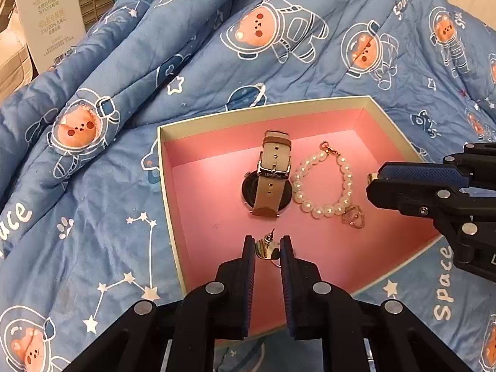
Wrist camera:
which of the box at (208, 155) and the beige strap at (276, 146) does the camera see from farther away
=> The box.
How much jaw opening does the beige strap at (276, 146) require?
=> 1.8 cm.
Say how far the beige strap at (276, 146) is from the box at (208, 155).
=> 8.0 cm.
